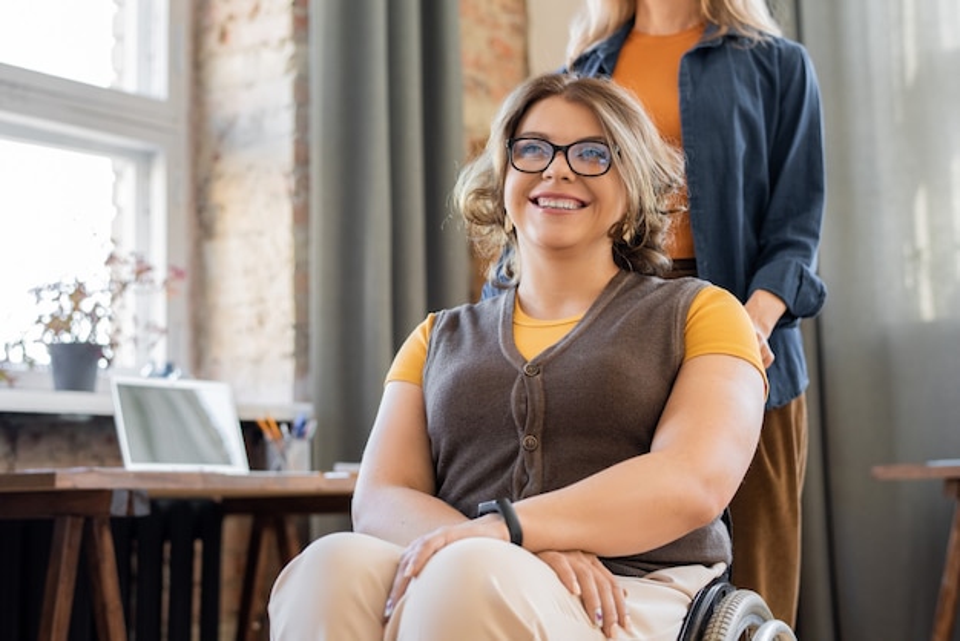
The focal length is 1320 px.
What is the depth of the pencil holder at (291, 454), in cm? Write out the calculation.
Edges: (265, 454), (311, 454)
Physical span ≈ 10.2 cm
Span in the image = 311 - 265 = 46 px
Distance from the camera = focal length * physical span / span in the image = 1320 * 10.2 / 46 = 292.7 cm
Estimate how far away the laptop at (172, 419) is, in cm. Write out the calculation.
Edges: (115, 423), (240, 426)
Physical span ≈ 25.7 cm
Span in the image = sqrt((240 - 115)^2 + (426 - 423)^2) = 125 px
Distance from the camera = focal length * physical span / span in the image = 1320 * 25.7 / 125 = 271.4 cm
